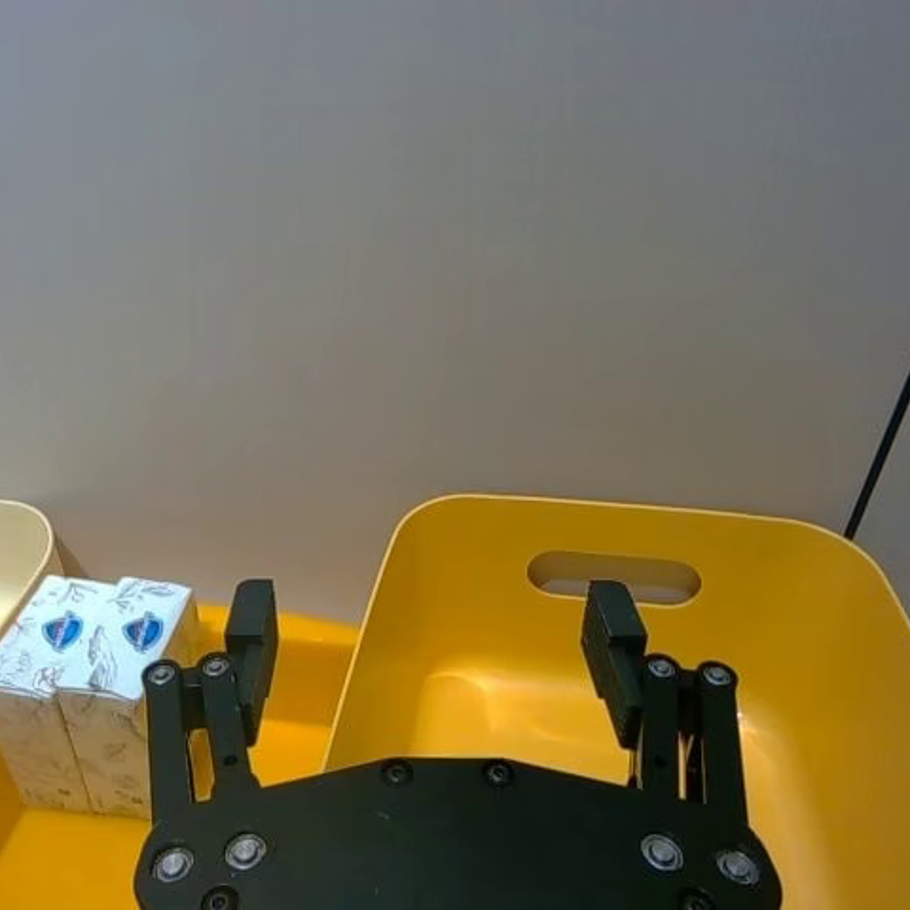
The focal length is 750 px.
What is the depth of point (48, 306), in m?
0.338
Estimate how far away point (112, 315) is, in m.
0.334
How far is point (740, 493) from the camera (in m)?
0.322
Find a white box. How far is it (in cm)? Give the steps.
Position in the image: (148, 620)
Edge pixels: (89, 797), (153, 583)
Size in pixels = √((153 − 89)² + (797 − 583)²) = 223 px
Actual size ≈ 10.3 cm
Depth = focal length × actual size / size in pixels = 750 × 10.3 / 223 = 34.6 cm
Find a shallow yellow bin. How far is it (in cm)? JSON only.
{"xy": [869, 800], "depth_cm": 28.3}
